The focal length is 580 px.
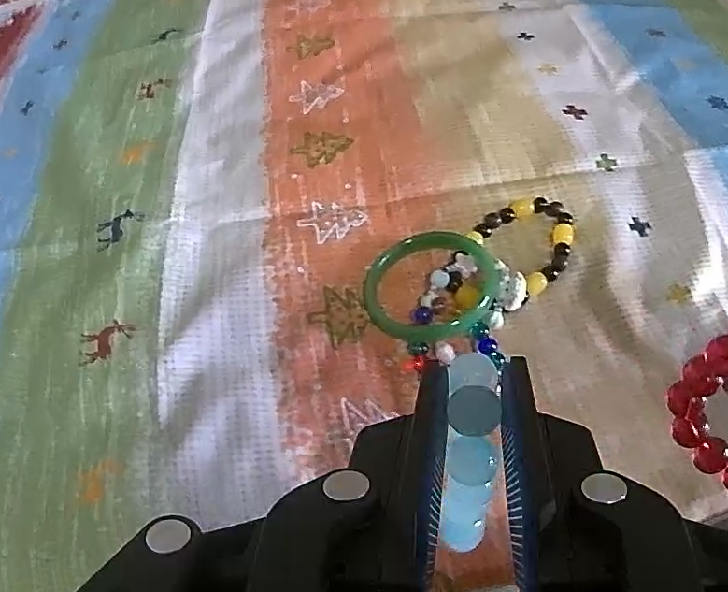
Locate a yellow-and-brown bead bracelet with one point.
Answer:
[543,245]

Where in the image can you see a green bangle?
[431, 292]

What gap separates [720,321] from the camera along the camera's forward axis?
0.284 meters

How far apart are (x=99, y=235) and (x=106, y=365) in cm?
9.9

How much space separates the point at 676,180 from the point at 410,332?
8.60 inches

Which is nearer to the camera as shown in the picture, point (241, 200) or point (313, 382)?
point (313, 382)

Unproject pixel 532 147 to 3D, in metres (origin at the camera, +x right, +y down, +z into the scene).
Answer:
(0.115, -0.103, 0.376)

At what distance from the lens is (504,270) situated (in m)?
0.312

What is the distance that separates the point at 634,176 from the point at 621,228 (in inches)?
2.02

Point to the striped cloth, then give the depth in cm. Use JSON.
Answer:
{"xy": [90, 184], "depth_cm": 37.8}

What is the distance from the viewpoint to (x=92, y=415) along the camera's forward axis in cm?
28.1

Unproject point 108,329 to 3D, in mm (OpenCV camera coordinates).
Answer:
(-149, 22, 310)

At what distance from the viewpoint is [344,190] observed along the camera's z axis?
1.201 ft

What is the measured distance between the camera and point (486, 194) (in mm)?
354

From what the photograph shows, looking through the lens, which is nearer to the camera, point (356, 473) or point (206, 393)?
point (356, 473)

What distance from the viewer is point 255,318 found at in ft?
1.028

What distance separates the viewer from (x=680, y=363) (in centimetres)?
27.7

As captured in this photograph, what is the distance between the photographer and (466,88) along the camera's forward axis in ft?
1.369

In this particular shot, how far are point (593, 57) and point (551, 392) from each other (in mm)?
320

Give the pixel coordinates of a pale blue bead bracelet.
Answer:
(470, 455)

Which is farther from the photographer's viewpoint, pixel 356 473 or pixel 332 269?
pixel 332 269
